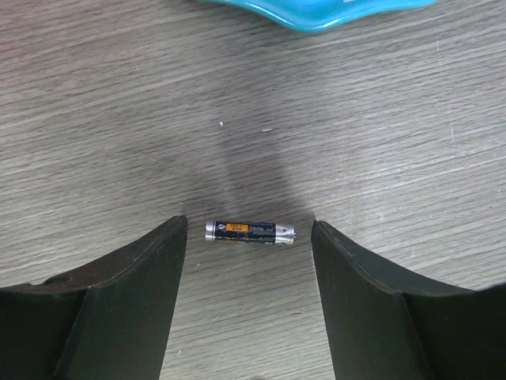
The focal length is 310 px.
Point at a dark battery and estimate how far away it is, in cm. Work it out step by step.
Pixel: (261, 233)
Edges: (205, 231), (294, 234)
Size in pixels = sqrt((294 - 205)^2 + (234 - 231)^2) = 89 px
Physical size: about 4.2 cm
Distance = focal length * physical size / size in pixels = 310 * 4.2 / 89 = 14.6 cm
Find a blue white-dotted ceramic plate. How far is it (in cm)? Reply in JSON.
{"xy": [310, 16], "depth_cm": 12.1}
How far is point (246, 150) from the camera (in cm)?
14.9
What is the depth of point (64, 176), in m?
0.147
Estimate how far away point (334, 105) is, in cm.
14.7
